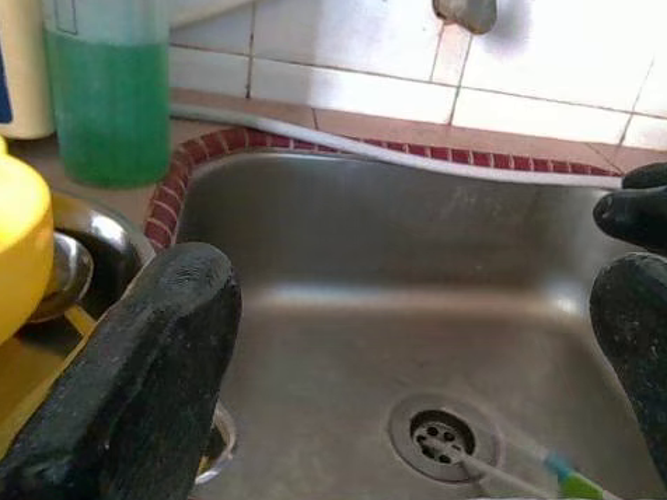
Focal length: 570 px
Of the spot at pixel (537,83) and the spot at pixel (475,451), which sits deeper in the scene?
From the camera's viewpoint, the farther of the spot at pixel (537,83) and the spot at pixel (475,451) is the spot at pixel (537,83).
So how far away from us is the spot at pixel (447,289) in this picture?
The camera depth at the spot at pixel (447,289) is 0.523 metres.
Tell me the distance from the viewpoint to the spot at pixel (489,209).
From the lens, the spot at pixel (489,209) is about 0.487 metres away.
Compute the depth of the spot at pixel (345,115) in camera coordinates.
The spot at pixel (345,115) lies at roughly 0.501 metres from the camera.
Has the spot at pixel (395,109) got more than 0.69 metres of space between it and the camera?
No.
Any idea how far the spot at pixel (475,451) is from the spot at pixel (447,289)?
Measured in 3D, the distance from the spot at pixel (475,451) to the spot at pixel (447,289) is 0.158 metres.
